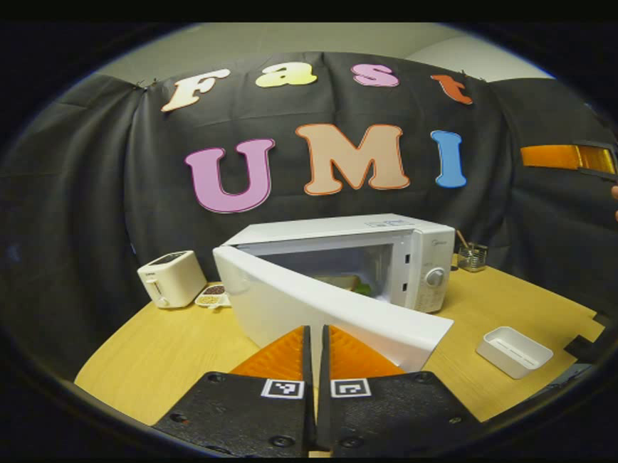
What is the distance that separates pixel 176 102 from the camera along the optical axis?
0.597 m

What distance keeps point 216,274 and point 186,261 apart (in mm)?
166

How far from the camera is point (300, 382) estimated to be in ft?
0.227

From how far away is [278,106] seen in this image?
2.088 ft

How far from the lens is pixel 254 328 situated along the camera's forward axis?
305 mm

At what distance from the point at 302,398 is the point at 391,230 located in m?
0.345

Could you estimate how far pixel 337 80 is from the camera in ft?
2.146

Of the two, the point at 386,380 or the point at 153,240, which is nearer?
the point at 386,380

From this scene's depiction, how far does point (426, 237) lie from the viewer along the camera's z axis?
346 mm

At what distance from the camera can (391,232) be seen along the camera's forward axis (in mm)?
364

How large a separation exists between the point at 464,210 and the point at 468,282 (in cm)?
33.6

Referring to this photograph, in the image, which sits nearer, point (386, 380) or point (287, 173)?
point (386, 380)

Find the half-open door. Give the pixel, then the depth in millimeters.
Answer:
(325, 308), 150 millimeters

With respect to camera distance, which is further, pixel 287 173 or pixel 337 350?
pixel 287 173

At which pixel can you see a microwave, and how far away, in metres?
(393, 258), 0.403 metres

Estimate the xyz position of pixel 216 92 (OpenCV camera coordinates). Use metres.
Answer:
(-0.321, -0.550, 0.597)

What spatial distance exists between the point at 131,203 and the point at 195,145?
1.096ft

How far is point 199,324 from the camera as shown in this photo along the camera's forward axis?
0.458 m

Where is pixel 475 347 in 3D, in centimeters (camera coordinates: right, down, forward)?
(29.3, 22.7, 26.8)
